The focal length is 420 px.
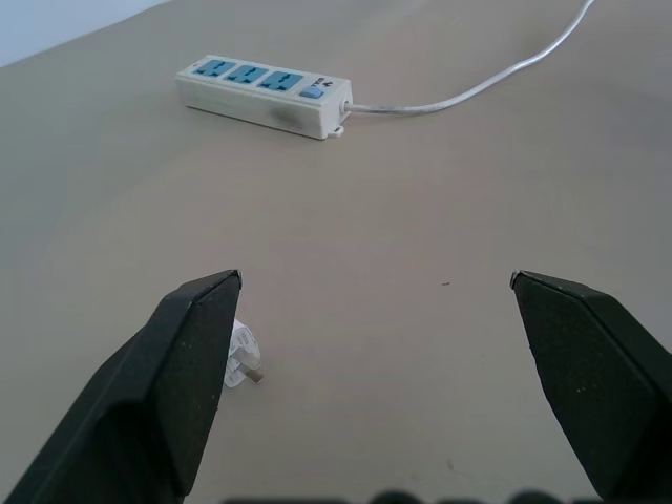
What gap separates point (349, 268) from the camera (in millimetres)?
267

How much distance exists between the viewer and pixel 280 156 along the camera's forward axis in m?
0.353

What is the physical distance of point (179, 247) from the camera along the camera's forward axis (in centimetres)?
29.5

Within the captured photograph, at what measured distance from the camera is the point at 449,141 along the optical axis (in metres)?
0.344

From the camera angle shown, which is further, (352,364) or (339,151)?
(339,151)

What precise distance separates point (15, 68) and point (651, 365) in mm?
748

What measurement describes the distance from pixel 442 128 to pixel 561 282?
0.297m

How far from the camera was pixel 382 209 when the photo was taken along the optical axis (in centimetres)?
30.0

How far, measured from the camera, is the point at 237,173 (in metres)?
0.345

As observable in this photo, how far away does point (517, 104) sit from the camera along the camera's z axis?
37.0 cm

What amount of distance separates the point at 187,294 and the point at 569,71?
17.74 inches

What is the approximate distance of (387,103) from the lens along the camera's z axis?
0.391 meters

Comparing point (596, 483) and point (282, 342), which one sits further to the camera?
point (282, 342)

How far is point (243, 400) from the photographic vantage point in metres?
0.211

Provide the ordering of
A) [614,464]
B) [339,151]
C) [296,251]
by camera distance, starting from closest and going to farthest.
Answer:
[614,464] < [296,251] < [339,151]

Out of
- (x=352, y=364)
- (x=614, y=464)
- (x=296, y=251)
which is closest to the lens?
(x=614, y=464)

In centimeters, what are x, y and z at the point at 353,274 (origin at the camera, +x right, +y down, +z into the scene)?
(1.0, 1.2, 26.3)

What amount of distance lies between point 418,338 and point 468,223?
0.100 meters

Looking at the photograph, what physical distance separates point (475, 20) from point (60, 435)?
585 mm

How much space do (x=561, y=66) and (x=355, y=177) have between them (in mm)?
257

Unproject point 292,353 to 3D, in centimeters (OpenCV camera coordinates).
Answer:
(-2.5, 5.4, 22.9)

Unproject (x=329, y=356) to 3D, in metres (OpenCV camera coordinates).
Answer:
(-0.004, 0.055, 0.225)

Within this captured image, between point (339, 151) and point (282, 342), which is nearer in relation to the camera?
point (282, 342)
